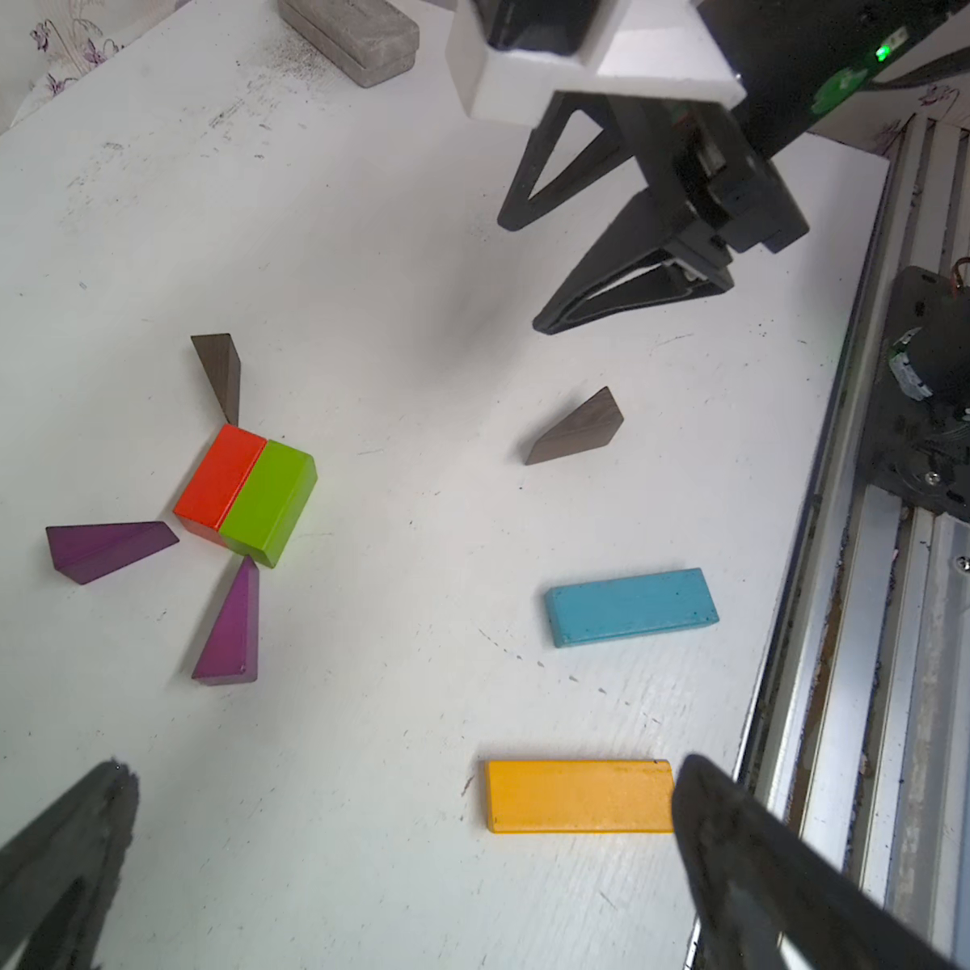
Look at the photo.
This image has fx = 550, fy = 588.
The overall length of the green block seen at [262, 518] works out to 0.063 meters.
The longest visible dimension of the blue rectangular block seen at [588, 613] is 0.093 meters.
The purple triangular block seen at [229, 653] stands 0.029 meters high.
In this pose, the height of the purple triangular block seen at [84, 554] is 0.029 meters.
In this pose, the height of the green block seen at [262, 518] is 0.030 meters.
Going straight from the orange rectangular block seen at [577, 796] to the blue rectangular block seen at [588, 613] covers 0.085 meters.
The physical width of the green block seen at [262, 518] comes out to 0.035 meters.
